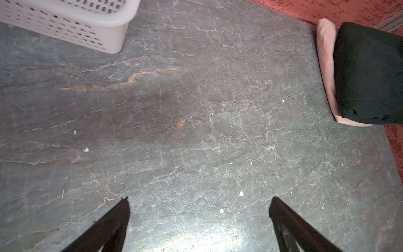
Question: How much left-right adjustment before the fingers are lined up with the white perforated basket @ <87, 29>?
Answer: 13.7 centimetres left

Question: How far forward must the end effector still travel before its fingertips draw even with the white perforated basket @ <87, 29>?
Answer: 14.8 centimetres

